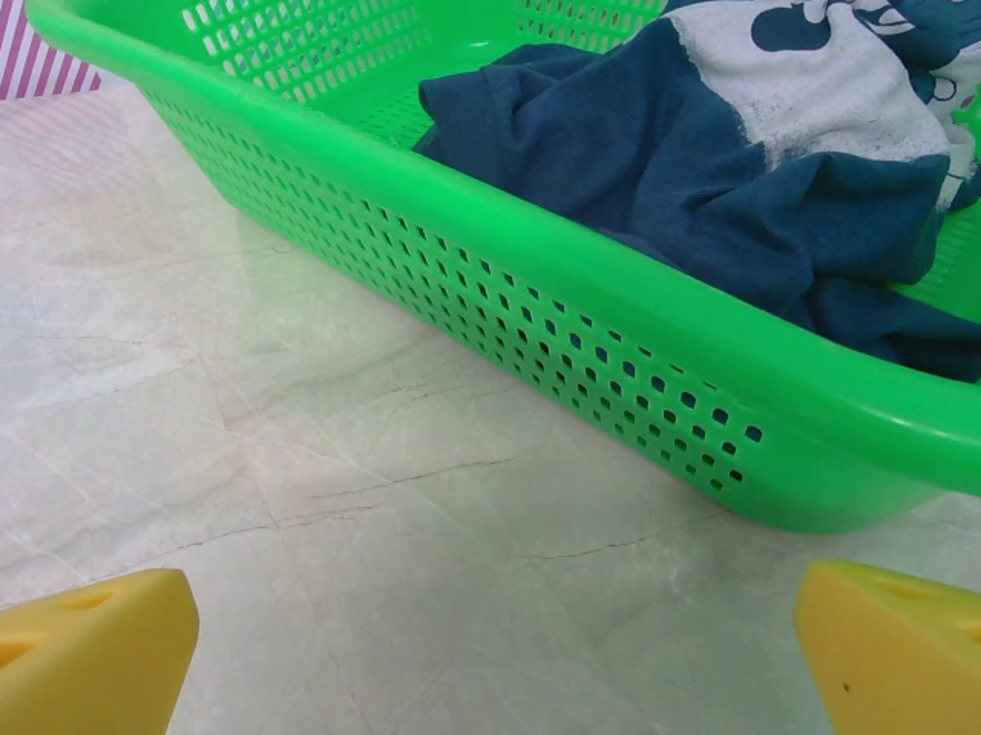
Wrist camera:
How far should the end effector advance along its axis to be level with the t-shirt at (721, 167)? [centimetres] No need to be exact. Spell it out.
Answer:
Twelve centimetres
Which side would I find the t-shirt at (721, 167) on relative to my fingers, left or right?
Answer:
Right
